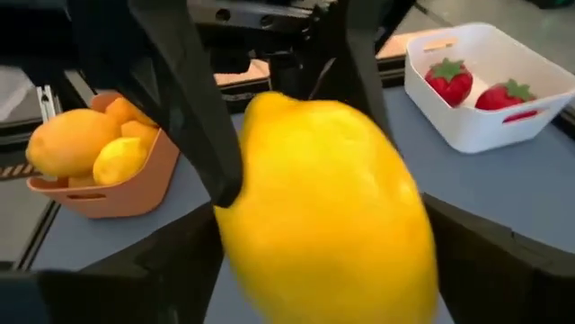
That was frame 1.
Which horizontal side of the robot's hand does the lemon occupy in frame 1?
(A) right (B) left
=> (B)
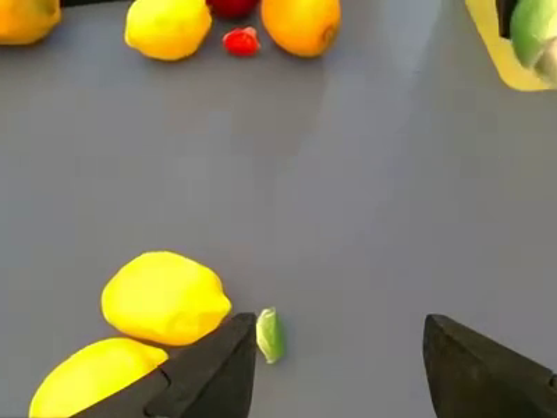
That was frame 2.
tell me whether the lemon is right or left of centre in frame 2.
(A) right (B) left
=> (B)
